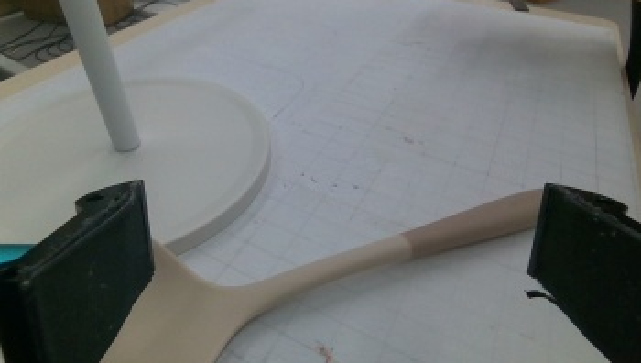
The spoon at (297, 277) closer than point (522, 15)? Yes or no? Yes
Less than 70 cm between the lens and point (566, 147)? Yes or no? Yes
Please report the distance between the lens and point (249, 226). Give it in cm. 24.8 cm
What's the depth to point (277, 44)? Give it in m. 0.453 m
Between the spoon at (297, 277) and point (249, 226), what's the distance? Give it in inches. 2.2 in
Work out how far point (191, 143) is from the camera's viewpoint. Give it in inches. 11.4 in
